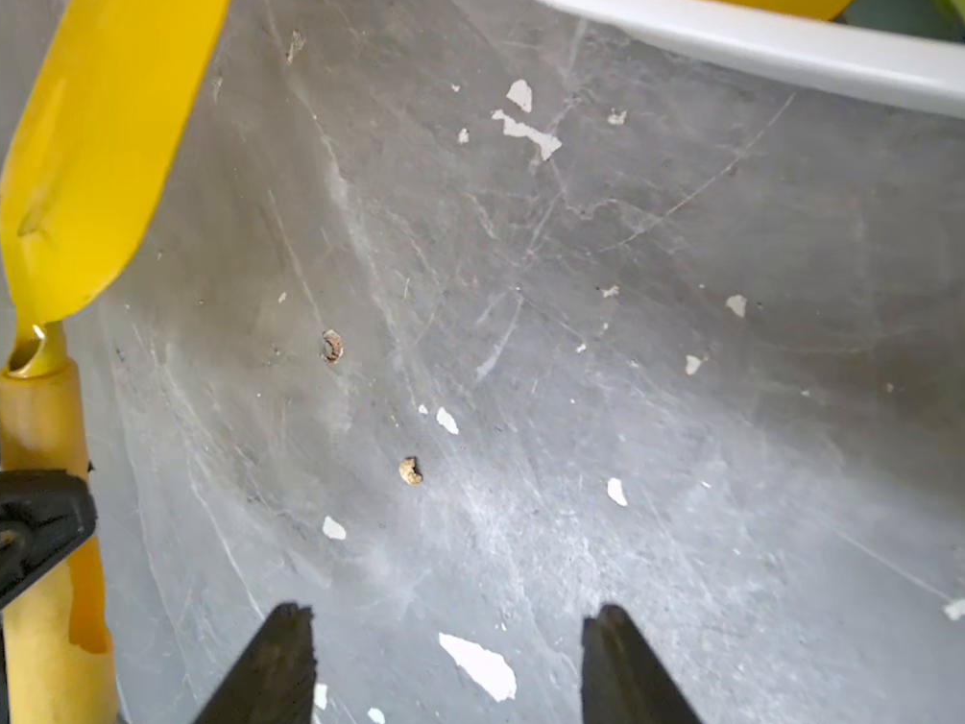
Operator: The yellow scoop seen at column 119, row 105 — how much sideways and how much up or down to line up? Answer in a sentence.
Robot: Slide 7.0 cm left and 5.5 cm up.
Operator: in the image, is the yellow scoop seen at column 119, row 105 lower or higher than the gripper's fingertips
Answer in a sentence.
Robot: In the image, the yellow scoop seen at column 119, row 105 appears higher than the gripper's fingertips.
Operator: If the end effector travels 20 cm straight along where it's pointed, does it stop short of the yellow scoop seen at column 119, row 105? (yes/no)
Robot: no
